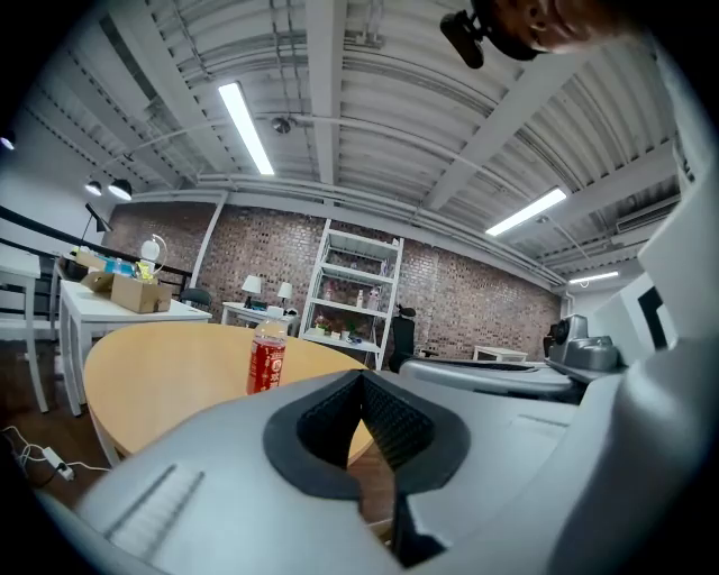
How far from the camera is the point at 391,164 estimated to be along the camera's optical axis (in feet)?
6.66

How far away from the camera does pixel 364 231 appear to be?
2.75m

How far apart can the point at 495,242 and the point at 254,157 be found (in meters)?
3.80

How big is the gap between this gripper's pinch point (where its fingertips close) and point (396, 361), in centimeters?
201.1

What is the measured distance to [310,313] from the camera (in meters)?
2.39

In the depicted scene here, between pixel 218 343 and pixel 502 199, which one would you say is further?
pixel 502 199

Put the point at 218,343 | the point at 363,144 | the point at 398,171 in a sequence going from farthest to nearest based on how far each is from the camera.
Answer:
the point at 398,171
the point at 363,144
the point at 218,343

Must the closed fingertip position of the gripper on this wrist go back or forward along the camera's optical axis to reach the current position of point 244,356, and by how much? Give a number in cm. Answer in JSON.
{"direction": "forward", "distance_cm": 42.8}

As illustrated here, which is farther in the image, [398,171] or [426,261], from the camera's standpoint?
[426,261]

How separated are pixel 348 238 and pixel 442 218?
1.49 meters

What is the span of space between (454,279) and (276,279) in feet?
9.92

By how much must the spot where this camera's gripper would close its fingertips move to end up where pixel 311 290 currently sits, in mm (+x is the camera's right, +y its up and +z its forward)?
(-541, 18, 1746)

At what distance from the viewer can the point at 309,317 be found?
2370 mm

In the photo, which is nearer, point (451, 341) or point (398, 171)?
point (398, 171)

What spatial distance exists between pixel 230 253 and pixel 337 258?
72.01 inches

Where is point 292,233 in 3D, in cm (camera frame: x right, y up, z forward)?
(-109.2, 88.9, 260.2)

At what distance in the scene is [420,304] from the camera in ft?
8.83

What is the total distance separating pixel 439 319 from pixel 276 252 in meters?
2.91

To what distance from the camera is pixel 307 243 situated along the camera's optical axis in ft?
8.56

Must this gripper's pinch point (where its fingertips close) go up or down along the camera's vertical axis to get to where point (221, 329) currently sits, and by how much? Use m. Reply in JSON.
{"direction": "down", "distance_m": 0.178}

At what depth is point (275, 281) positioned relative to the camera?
2464 millimetres

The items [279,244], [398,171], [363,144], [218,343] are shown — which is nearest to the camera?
[218,343]

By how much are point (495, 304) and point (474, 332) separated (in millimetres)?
815

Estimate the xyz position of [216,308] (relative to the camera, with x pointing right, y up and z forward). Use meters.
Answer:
(-2.333, -0.345, 2.274)

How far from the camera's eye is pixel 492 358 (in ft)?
9.06

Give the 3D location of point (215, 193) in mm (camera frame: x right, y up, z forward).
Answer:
(-2720, 1768, 2377)

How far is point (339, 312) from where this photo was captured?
252.2 cm
